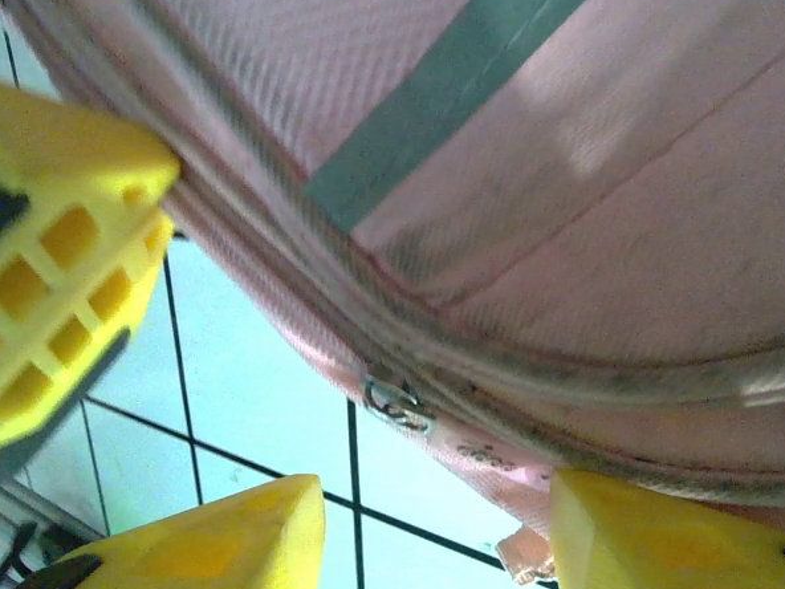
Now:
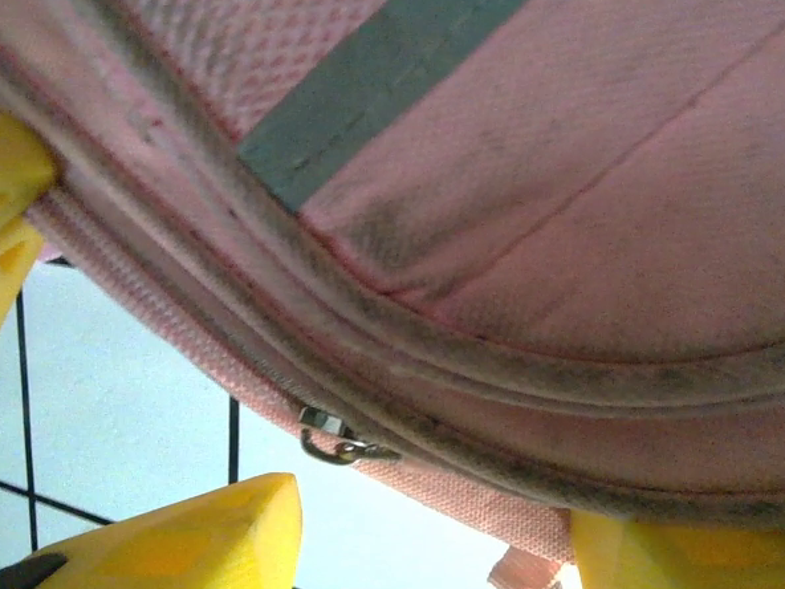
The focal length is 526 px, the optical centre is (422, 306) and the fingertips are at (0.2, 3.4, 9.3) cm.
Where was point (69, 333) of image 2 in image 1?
[209, 300]
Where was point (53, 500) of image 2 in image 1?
[209, 445]
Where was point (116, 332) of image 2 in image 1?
[244, 303]
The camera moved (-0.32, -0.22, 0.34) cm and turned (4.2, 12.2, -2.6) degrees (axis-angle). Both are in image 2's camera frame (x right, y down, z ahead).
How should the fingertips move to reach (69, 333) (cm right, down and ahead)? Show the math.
In image 1: (209, 300)
Lens distortion: small
Corrected for the turn = (209, 300) rotated by (-4.2, -12.2, 2.6) degrees = (63, 327)
Parallax in x = 63 - 69 = -6 px, too small to triangulate
Depth by eye ≈ 19.1 cm
Right of the camera ≈ -13.0 cm
Down from the camera ≈ 1.0 cm
From the fingertips = (right, down, depth) - fingertips = (-13.0, 1.0, 19.1) - (0.2, 3.4, 9.3) = (-13.2, -2.4, 9.8) cm
Between the fingers? no
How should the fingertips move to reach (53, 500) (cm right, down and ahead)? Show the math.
In image 1: (209, 445)
Lens distortion: small
Corrected for the turn = (209, 445) rotated by (-4.2, -12.2, 2.6) degrees = (48, 493)
Parallax in y = 493 - 500 = -7 px, too small to triangulate
Depth by eye ≈ 21.0 cm
Right of the camera ≈ -14.9 cm
Down from the camera ≈ 7.9 cm
From the fingertips = (right, down, depth) - fingertips = (-14.9, 7.9, 21.0) - (0.2, 3.4, 9.3) = (-15.1, 4.5, 11.7) cm
Between the fingers? no
